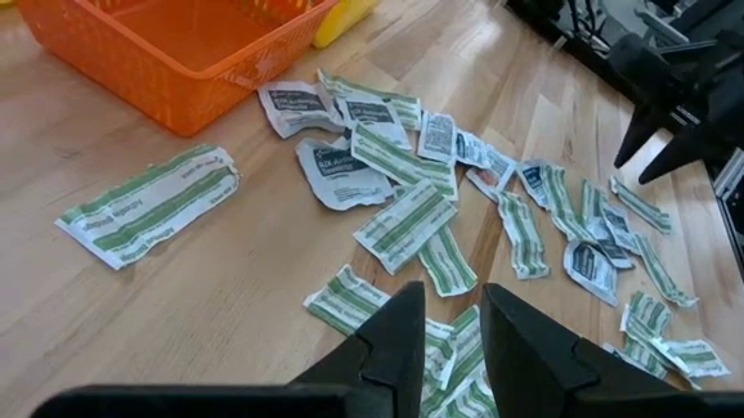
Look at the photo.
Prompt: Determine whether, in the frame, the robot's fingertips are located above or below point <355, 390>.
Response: above

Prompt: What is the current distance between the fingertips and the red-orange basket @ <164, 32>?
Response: ~26.8cm

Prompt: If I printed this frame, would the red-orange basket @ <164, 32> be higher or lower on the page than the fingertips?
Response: higher

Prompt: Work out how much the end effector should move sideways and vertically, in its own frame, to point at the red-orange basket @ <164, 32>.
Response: 16.8cm to the left, 8.6cm up

